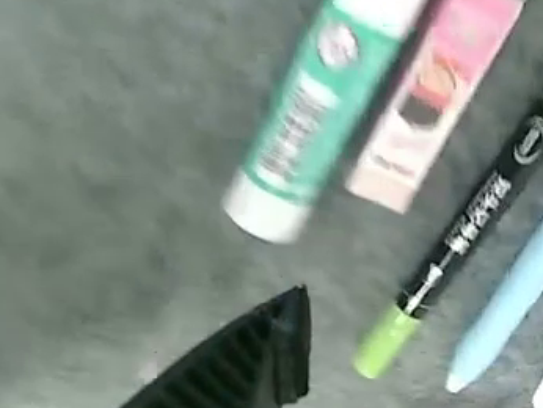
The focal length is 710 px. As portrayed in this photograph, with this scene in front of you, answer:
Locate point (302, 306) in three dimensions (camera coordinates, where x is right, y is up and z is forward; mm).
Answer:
(6, -19, 129)

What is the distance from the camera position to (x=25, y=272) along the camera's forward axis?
20.9 centimetres

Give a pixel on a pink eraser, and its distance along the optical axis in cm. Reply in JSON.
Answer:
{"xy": [435, 90], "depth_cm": 16.1}

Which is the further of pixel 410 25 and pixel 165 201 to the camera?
pixel 165 201

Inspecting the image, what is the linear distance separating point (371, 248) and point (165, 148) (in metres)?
0.061

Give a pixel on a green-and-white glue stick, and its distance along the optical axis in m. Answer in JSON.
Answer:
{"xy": [324, 79], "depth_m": 0.160}

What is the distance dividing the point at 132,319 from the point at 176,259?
0.080ft

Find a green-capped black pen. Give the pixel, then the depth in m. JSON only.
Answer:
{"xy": [531, 148], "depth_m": 0.173}

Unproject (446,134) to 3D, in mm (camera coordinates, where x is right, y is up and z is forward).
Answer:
(41, 17, 165)

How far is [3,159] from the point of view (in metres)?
0.195

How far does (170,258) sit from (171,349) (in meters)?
0.031

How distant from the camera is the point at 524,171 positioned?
177mm

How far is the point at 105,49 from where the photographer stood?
18.2cm

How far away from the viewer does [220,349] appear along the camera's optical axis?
115 mm

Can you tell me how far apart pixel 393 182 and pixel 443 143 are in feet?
0.072

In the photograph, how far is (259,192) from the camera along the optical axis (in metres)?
0.174

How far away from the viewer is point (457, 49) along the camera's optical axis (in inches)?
6.17

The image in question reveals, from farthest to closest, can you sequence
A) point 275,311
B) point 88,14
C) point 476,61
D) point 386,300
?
point 386,300 → point 88,14 → point 476,61 → point 275,311

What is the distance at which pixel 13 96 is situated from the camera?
0.618ft

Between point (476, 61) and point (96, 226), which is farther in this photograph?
point (96, 226)
